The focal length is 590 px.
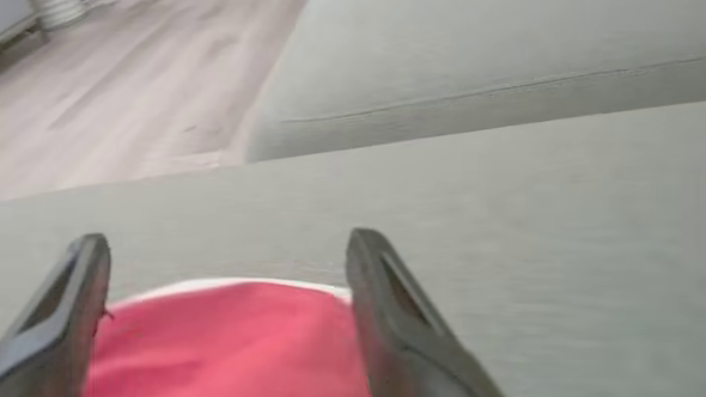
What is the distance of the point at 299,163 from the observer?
38.7 cm

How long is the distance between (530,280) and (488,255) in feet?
0.071

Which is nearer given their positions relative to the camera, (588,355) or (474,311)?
(588,355)

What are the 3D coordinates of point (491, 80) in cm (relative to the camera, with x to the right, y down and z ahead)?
(10.9, -9.6, 51.8)

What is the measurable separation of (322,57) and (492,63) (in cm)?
17.0

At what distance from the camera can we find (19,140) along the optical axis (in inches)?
65.62

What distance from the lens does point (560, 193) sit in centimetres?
29.6

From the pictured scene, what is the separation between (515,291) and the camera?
0.797 ft

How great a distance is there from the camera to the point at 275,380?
0.171 m

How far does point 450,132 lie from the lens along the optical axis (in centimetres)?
52.9

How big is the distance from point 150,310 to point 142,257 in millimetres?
126

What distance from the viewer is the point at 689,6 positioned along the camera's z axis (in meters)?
0.518

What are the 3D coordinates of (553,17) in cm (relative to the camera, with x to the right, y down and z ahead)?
(16.6, -15.4, 54.7)

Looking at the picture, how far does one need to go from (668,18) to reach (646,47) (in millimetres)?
35

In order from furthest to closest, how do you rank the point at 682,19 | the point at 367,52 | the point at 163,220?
the point at 367,52 > the point at 682,19 > the point at 163,220

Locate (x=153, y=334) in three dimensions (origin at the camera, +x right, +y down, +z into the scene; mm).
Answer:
(-67, 46, 191)

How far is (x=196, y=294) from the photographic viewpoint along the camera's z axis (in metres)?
0.199

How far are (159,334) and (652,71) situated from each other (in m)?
0.436

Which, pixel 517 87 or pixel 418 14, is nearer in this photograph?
pixel 517 87

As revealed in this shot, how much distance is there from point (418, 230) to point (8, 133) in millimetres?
1881

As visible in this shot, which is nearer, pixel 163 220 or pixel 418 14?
pixel 163 220

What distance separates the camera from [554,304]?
234 mm

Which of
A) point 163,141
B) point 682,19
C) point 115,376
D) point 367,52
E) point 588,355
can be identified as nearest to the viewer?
point 115,376
